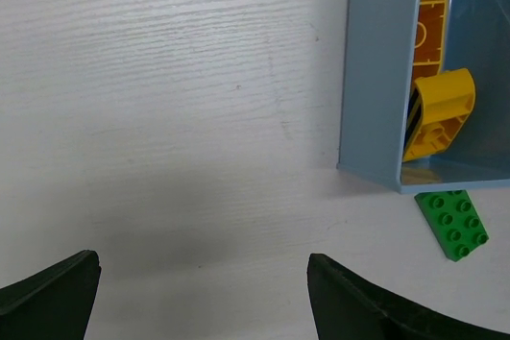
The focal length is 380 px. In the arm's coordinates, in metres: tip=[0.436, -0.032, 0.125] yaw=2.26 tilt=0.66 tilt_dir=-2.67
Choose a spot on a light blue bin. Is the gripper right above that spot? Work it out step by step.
Light blue bin: pixel (487, 36)
Spot straight below the gripper: (181, 205)
Error right in the image ≈ 0.176 m
Error up in the image ≈ 0.102 m
Image right, in the arm's axes = (cos(yaw), sin(yaw)) = (cos(2.26), sin(2.26)) = (-0.636, 0.772)
Image up, in the arm's axes = (-sin(yaw), cos(yaw)) = (-0.772, -0.636)
Move = error right × image right + error up × image up = 0.176 × (-0.636, 0.772) + 0.102 × (-0.772, -0.636) = (-0.191, 0.071) m
Target = tip + move = (0.436, -0.032) + (-0.191, 0.071) = (0.245, 0.039) m
Distance to move = √((-0.191)² + 0.071²) = 0.204 m
Lined up (within 0.02 m)? 0.204 ≥ 0.02, so no
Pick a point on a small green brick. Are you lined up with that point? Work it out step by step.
Small green brick: pixel (449, 210)
Spot straight below the gripper: (181, 205)
Error right in the image ≈ 0.195 m
Error up in the image ≈ -0.008 m
Image right, in the arm's axes = (cos(yaw), sin(yaw)) = (cos(2.26), sin(2.26)) = (-0.636, 0.772)
Image up, in the arm's axes = (-sin(yaw), cos(yaw)) = (-0.772, -0.636)
Move = error right × image right + error up × image up = 0.195 × (-0.636, 0.772) + (-0.008) × (-0.772, -0.636) = (-0.118, 0.156) m
Target = tip + move = (0.436, -0.032) + (-0.118, 0.156) = (0.318, 0.124) m
Distance to move = √((-0.118)² + 0.156²) = 0.196 m
Lined up (within 0.02 m)? 0.196 ≥ 0.02, so no
